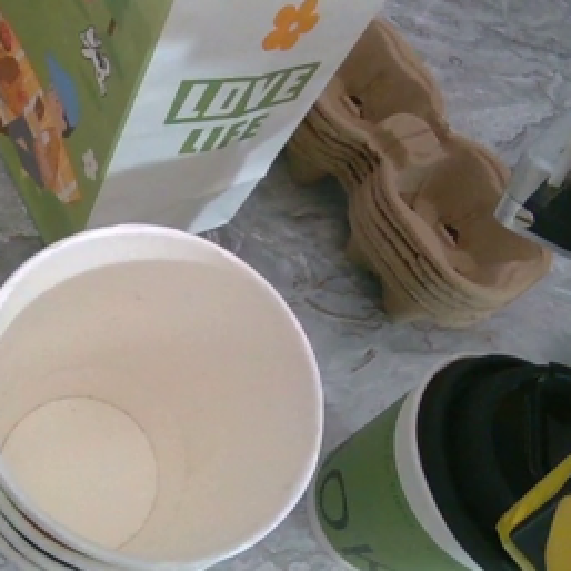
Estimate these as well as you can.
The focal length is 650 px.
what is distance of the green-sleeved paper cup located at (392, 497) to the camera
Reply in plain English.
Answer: In this image, the depth of the green-sleeved paper cup located at (392, 497) is roughly 255 millimetres.
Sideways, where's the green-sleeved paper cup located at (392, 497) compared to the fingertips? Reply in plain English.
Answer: To line the gripper up with the green-sleeved paper cup located at (392, 497), it needs to move 67 millimetres right.
